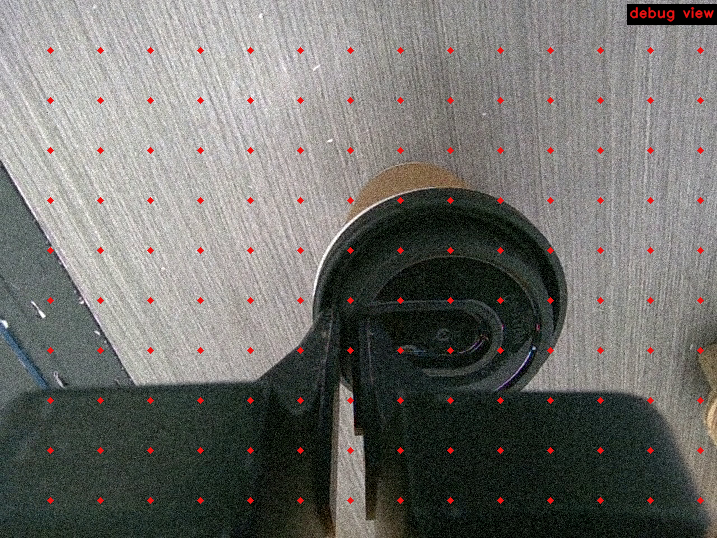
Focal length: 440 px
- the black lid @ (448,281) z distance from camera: 13.8 cm
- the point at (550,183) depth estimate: 23.4 cm
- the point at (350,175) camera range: 23.3 cm
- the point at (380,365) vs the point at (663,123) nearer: the point at (380,365)
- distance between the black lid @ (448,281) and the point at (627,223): 16.6 cm
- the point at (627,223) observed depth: 24.5 cm
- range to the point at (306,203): 24.0 cm
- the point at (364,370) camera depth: 9.7 cm
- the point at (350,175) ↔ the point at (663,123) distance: 16.1 cm
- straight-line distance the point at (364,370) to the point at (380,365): 0.5 cm
